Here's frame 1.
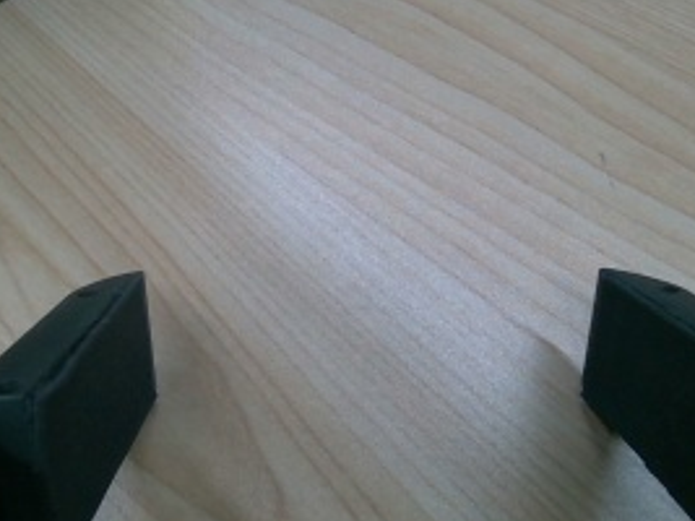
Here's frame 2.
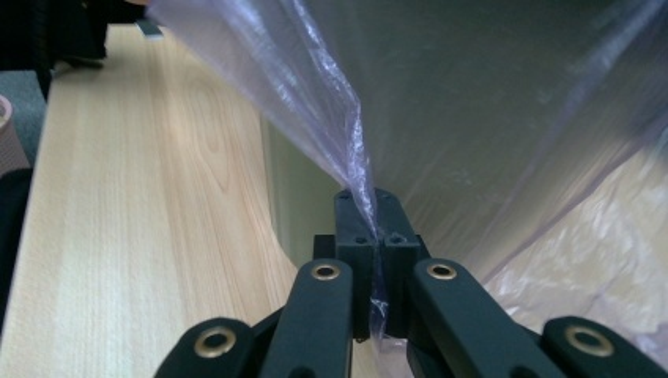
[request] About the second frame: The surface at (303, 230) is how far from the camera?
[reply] 18.6 centimetres
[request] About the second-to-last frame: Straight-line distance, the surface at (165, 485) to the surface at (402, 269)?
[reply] 6.4 centimetres
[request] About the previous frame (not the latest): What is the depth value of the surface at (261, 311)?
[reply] 11.7 centimetres
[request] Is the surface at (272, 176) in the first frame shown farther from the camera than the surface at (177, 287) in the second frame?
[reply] no
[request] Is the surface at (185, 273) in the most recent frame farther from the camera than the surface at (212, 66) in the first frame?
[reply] yes
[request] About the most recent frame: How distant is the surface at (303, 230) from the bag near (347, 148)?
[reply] 9.3 centimetres
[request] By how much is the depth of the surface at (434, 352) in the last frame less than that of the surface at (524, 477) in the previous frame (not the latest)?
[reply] 3.8 centimetres
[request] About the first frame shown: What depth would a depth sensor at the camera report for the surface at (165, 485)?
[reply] 10.0 centimetres
